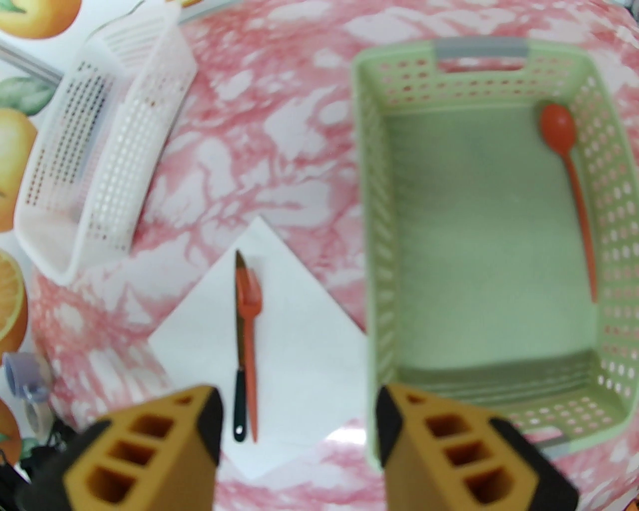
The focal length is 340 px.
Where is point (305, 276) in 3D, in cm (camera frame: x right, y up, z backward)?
(0.5, -3.1, -29.1)

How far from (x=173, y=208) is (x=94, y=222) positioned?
9.8 centimetres

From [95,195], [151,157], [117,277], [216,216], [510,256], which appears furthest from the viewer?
[117,277]

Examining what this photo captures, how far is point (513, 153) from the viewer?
23.5 centimetres

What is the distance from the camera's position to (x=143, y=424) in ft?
0.22

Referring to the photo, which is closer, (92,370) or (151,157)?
(151,157)

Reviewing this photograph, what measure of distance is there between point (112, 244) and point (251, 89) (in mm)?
240

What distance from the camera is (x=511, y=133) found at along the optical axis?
23.7 cm

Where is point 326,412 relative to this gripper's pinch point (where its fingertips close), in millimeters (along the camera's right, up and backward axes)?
(21, -103, -175)

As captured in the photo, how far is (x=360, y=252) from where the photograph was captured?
27.7cm

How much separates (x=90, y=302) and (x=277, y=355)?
307 millimetres

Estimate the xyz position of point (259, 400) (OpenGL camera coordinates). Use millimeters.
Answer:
(-38, -152, -289)

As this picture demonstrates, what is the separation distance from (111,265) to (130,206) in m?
0.10

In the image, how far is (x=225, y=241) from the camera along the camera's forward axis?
32.8 cm

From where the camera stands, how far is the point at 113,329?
378mm

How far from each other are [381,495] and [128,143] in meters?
0.44

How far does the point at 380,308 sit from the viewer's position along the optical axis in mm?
199

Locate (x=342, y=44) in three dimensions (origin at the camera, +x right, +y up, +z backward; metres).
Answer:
(0.046, 0.215, -0.315)

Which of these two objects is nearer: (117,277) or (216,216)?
(216,216)

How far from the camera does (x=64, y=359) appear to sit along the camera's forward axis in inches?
16.77

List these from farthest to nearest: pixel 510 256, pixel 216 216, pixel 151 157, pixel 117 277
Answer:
pixel 117 277 > pixel 151 157 > pixel 216 216 > pixel 510 256

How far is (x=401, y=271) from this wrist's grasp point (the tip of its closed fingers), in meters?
0.19

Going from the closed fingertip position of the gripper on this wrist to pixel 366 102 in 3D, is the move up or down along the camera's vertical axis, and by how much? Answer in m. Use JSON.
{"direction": "up", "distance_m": 0.150}

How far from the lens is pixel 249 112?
343 mm

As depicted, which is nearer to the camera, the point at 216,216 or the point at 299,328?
the point at 299,328

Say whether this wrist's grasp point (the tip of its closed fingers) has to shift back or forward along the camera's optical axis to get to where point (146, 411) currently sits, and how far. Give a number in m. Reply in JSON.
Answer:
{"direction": "back", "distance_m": 0.022}

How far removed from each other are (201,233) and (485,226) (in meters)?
0.27
